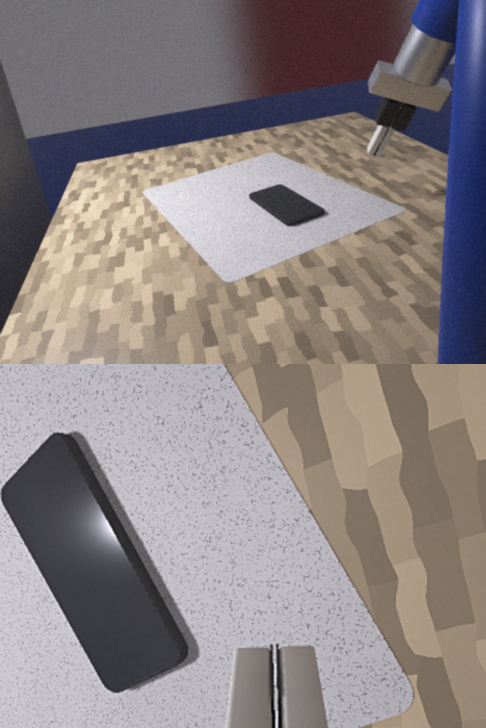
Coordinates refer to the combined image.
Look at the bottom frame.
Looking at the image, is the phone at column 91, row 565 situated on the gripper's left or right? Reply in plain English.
Relative to the end effector, the phone at column 91, row 565 falls on the left.
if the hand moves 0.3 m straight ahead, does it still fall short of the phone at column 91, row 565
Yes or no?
no
